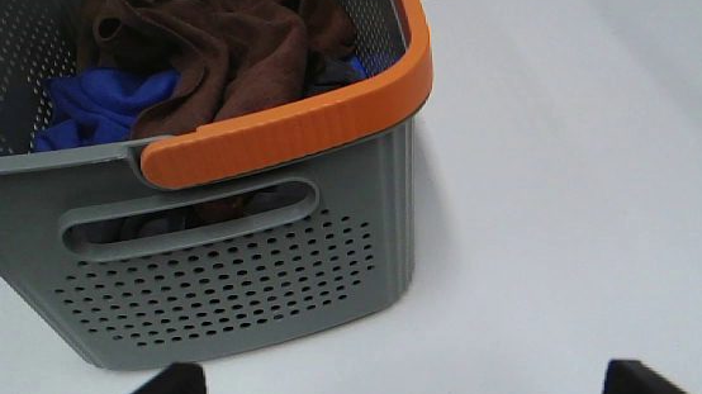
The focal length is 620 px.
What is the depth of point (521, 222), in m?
0.480
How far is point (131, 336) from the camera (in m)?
0.371
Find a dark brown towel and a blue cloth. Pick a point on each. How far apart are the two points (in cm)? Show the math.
Dark brown towel: pixel (237, 32), depth ≈ 48.4 cm
Blue cloth: pixel (99, 101), depth ≈ 45.0 cm
Gap across the image ≈ 10.8 cm
Depth gap = 48.4 - 45.0 = 3.4 cm
Total distance = sqrt(gap across the image^2 + depth gap^2) = sqrt(10.8^2 + 3.4^2) = 11.3 cm
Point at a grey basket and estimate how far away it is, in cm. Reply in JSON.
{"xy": [319, 262], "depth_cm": 35.9}
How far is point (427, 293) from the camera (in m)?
0.441
